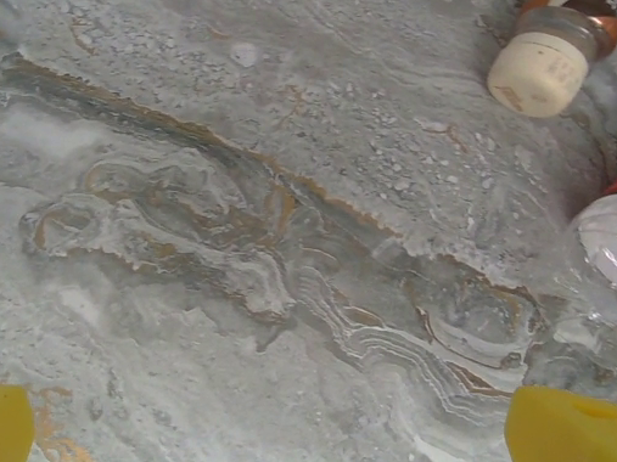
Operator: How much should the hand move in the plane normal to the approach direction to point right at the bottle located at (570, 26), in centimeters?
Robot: 11.1 cm to the right, then 6.6 cm up
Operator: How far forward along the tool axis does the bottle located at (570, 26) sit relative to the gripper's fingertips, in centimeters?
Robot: 12.3 cm
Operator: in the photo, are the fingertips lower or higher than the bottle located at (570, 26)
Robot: lower
